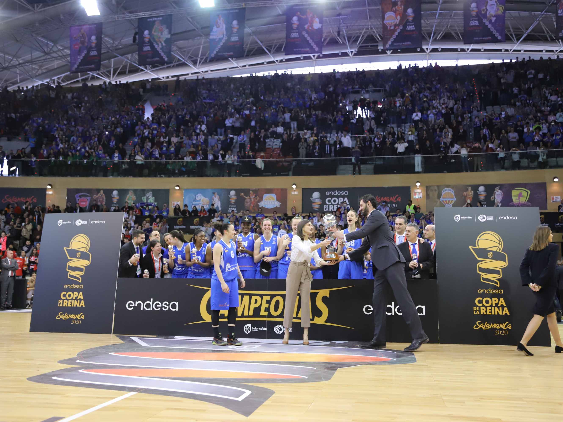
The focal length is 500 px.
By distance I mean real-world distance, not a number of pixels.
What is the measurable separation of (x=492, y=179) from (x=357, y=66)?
1480 centimetres

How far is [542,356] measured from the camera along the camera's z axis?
6.74 metres

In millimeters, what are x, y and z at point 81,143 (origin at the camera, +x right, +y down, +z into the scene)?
(-10197, -3443, 25459)

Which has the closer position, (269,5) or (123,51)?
(269,5)

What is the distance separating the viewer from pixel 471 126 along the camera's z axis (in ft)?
73.8

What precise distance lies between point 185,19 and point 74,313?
2188 cm

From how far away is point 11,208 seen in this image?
72.8 feet

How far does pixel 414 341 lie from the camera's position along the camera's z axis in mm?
7028

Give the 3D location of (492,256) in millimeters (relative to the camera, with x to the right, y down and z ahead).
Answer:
(3386, 737, 8092)

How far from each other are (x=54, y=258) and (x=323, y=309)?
5.08 meters

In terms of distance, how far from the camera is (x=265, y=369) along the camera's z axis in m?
5.52

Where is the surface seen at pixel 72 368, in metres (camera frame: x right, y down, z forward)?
(-2.29, 1.72, 5.47)

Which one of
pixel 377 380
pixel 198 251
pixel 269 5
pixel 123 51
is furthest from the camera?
pixel 123 51

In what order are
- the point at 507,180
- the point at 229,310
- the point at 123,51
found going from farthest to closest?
the point at 123,51 > the point at 507,180 > the point at 229,310

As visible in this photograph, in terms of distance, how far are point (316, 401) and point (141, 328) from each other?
5333 mm

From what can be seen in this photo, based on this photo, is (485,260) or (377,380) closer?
(377,380)

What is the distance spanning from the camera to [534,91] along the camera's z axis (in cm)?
2444

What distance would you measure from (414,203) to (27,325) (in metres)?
15.7

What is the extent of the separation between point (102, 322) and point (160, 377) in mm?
4220

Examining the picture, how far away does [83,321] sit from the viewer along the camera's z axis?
348 inches

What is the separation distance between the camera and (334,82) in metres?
28.2

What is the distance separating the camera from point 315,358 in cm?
629

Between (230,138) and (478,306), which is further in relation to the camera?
(230,138)
